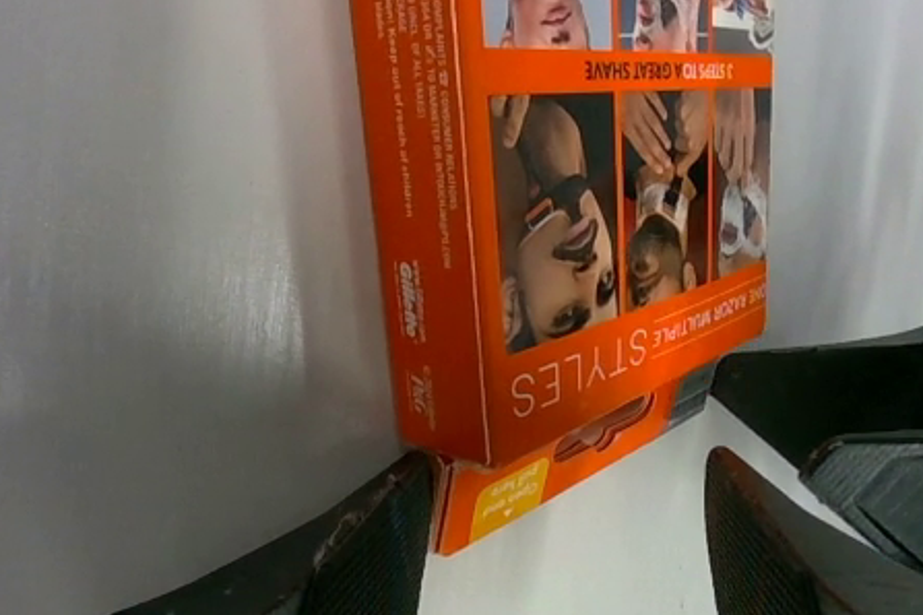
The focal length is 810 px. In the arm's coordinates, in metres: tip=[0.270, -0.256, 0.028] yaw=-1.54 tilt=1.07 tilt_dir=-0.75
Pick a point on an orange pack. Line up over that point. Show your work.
Orange pack: at (562, 23)
Spot straight below the gripper: (516, 457)
Offset right in the picture ≈ -0.006 m (measured parallel to the ground, though from here the point appears right of the landing spot)
Offset up in the picture ≈ 0.075 m
Picture right, in the arm's axes = (cos(yaw), sin(yaw)) = (cos(-1.54), sin(-1.54)) = (0.031, -1.000)
Picture up, in the arm's axes = (-sin(yaw), cos(yaw)) = (1.000, 0.031)
Move = offset right × picture right + offset up × picture up = -0.006 × (0.031, -1.000) + 0.075 × (1.000, 0.031) = (0.075, 0.008) m
Target = tip + move = (0.270, -0.256) + (0.075, 0.008) = (0.345, -0.248) m
Distance to move = √(0.075² + 0.008²) = 0.075 m
Lined up before moving (within 0.02 m)? 0.075 ≥ 0.02, so no
